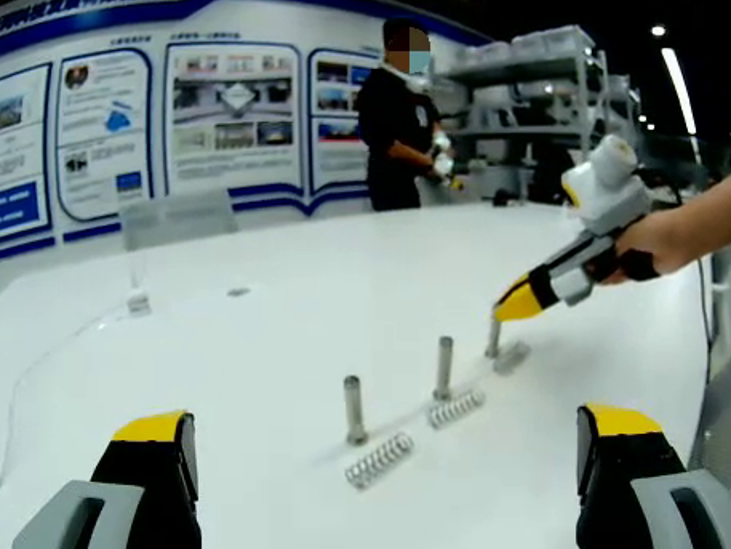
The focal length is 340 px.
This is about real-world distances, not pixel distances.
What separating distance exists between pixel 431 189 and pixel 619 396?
1.408 meters

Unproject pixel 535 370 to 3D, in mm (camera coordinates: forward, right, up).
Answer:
(300, 168, -98)

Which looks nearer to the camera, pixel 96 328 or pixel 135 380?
pixel 135 380

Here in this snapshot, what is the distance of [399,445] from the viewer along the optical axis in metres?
0.219

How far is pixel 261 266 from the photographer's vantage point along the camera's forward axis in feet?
2.251

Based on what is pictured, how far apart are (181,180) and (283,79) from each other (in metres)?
0.984

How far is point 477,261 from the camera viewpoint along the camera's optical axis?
2.158 ft

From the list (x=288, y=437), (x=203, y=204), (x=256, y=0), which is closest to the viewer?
(x=288, y=437)

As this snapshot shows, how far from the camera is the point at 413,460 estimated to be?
215mm

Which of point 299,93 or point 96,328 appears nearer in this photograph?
point 96,328

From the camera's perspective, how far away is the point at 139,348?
358 millimetres

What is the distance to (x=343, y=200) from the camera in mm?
2571

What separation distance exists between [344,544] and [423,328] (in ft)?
0.934

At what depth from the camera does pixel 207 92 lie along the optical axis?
1787mm

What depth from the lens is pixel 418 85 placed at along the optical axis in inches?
56.38

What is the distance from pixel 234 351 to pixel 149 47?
223.8cm

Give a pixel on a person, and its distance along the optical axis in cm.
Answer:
(400,135), 139.0 cm

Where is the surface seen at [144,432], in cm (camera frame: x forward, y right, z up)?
(7.8, -6.7, -4.8)
